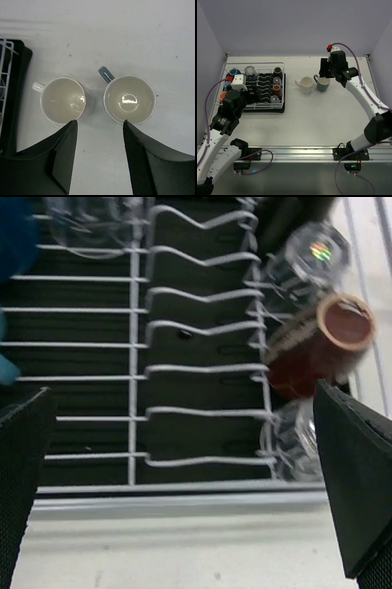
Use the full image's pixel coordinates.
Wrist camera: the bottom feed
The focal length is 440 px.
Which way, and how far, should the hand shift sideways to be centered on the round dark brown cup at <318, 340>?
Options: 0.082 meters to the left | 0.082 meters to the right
0.082 meters to the right
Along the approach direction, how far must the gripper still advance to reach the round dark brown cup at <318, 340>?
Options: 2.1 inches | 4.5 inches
4.5 inches
